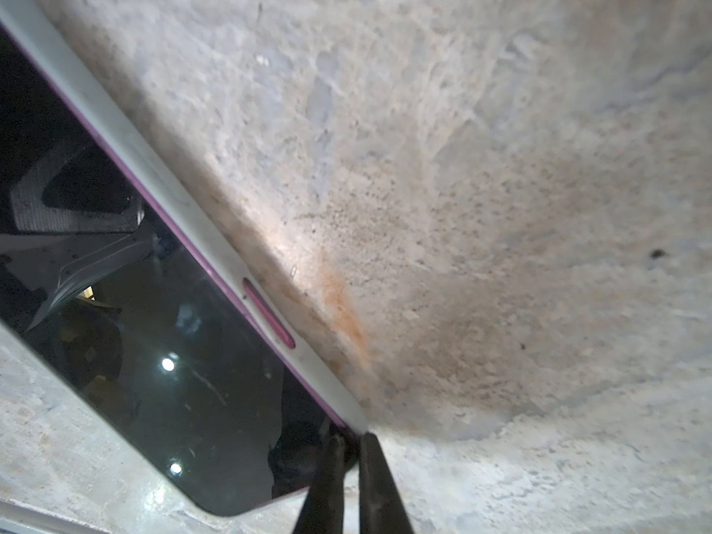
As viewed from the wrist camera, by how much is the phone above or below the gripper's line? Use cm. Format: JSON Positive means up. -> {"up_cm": 6.4}
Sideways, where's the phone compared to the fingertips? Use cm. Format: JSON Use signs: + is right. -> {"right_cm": -7.7}
